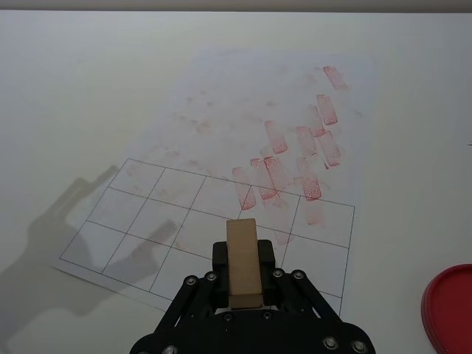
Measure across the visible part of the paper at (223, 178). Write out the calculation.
Actual size ≈ 19.1 cm
Edges: (121, 167), (361, 194)
Apparent size = √((361 - 121)² + (194 - 167)²) = 242 px
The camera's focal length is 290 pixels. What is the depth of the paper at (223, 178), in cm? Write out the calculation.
Distance from the camera = focal length · actual size / apparent size = 290 · 19.1 / 242 = 22.9 cm
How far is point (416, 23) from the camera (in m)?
0.282
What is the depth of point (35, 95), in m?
0.318
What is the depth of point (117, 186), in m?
0.238
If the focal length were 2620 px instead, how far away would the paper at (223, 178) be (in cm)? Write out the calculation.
Distance from the camera = focal length · actual size / apparent size = 2620 · 19.1 / 242 = 206.8 cm
